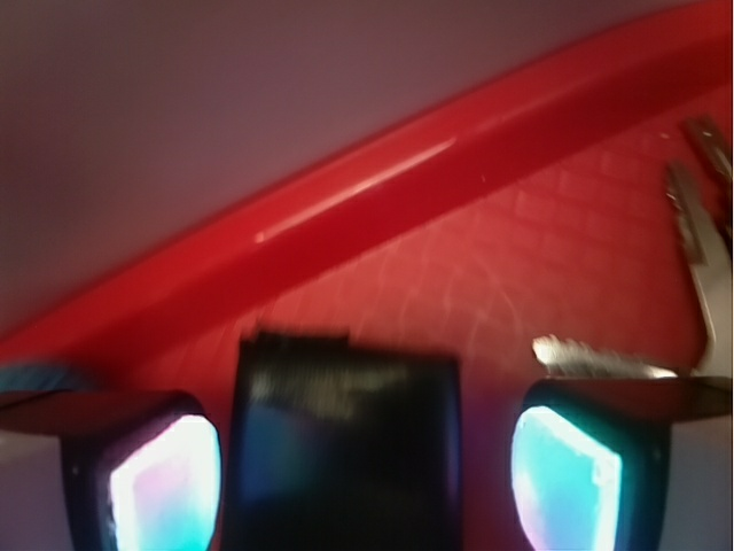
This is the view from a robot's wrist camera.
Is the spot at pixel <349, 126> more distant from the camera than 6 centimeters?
yep

